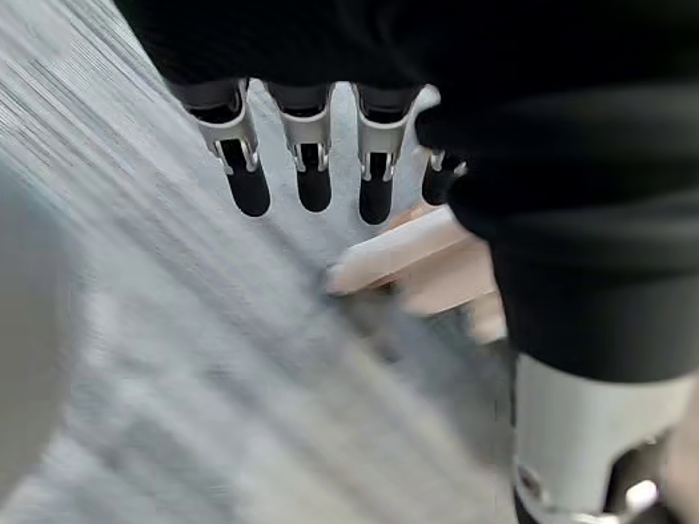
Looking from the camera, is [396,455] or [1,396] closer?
[1,396]

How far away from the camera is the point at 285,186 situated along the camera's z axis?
62.8 cm

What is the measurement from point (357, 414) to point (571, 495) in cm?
59.3

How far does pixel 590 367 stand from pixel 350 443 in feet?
2.059

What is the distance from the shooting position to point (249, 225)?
60.1 cm

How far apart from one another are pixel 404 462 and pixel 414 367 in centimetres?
15.7

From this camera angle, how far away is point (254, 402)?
580mm

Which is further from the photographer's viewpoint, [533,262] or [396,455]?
[396,455]

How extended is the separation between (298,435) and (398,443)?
0.172 m

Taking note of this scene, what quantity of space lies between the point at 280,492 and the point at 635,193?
25.53 inches

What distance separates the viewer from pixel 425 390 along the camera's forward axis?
0.677 meters

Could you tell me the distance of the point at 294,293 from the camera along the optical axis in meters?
0.623

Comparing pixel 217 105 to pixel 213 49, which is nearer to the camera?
pixel 213 49

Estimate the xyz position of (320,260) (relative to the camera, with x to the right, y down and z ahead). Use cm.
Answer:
(-4.7, -0.2, 64.3)

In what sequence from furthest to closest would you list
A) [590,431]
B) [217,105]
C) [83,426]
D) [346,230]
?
[346,230] > [83,426] > [217,105] > [590,431]

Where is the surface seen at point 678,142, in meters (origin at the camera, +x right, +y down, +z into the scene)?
(0.038, -0.014, 0.049)

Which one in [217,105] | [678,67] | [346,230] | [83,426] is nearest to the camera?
[678,67]

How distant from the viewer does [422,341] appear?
26.95 inches

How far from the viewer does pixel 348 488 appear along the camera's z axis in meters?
0.620

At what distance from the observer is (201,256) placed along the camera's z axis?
22.32 inches

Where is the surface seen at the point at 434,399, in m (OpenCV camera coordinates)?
(0.146, 0.237, 0.682)

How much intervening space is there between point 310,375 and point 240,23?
591 millimetres

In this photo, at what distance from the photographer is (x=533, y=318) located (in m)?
0.068
